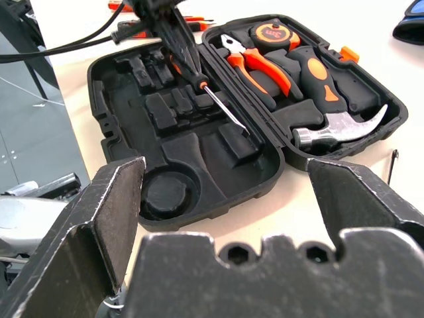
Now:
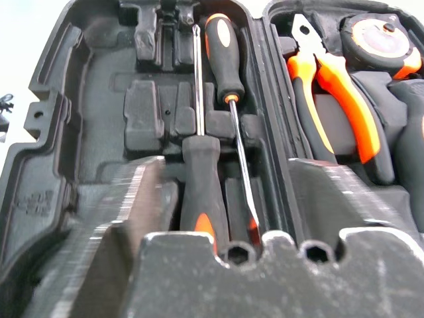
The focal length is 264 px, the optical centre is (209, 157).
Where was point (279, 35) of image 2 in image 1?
[217, 48]
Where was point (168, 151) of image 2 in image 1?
[180, 125]
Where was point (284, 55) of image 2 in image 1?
[224, 57]
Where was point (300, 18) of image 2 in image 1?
[224, 36]
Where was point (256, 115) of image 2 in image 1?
[221, 91]
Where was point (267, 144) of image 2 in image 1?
[233, 101]
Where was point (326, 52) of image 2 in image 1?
[246, 49]
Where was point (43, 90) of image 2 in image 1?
[102, 113]
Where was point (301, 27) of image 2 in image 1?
[227, 40]
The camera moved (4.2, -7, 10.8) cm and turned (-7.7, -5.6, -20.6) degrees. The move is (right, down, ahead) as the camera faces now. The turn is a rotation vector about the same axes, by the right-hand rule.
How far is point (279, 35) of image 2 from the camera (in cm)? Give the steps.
Same point in image 1: (217, 48)
Lens distortion: small
Corrected for the turn = (217, 48) rotated by (7.7, 5.6, 20.6) degrees = (292, 18)
Parallax in y = 18 − 35 = -17 px
Pixels from centre = 18 − 157 = -139 px
Depth = (focal length × move down − pixels from centre × move ahead) / parallax = (264 × (-7) − (-139) × 10.8) / (-17) = (-1848 − (-1501.2)) / (-17) = -346.8 / (-17) = 20.4 cm
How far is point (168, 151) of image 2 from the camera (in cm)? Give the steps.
Same point in image 1: (180, 125)
Lens distortion: small
Corrected for the turn = (180, 125) rotated by (7.7, 5.6, 20.6) degrees = (225, 85)
Parallax in y = 85 − 151 = -66 px
Pixels from centre = 85 − 157 = -72 px
Depth = (focal length × move down − pixels from centre × move ahead) / parallax = (264 × (-7) − (-72) × 10.8) / (-66) = (-1848 − (-777.6)) / (-66) = -1070.4 / (-66) = 16.2 cm
